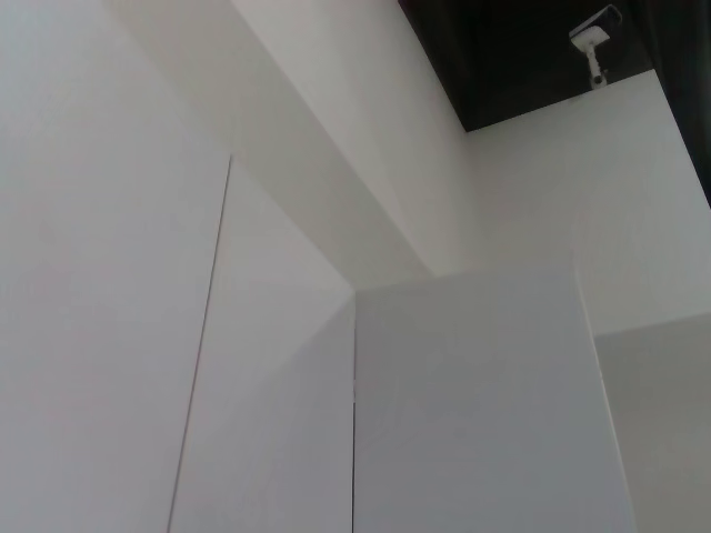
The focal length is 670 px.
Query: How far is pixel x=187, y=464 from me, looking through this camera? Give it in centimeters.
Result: 71.9 cm
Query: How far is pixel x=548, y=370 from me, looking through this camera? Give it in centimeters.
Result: 106.2 cm
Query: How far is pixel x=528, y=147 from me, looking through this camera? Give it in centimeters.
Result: 255.4 cm
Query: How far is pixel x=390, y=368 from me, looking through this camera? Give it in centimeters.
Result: 115.5 cm
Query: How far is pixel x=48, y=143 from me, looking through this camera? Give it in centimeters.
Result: 64.2 cm
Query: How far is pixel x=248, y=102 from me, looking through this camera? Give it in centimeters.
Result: 119.8 cm
